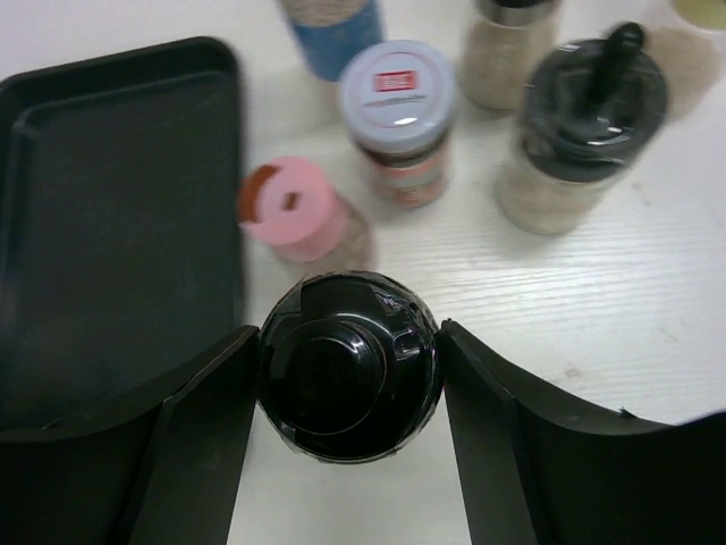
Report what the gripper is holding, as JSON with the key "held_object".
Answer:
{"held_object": "round container with a glossy black top"}
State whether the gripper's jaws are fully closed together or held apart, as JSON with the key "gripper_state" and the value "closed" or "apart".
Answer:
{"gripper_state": "apart"}
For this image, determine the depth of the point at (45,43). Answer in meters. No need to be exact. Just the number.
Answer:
0.41
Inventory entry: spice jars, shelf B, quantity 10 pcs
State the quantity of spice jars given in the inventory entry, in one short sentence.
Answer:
The entry lists 10 pcs of spice jars.
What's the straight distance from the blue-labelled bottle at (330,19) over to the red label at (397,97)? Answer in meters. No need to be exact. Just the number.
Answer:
0.07
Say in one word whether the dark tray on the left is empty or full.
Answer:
Empty
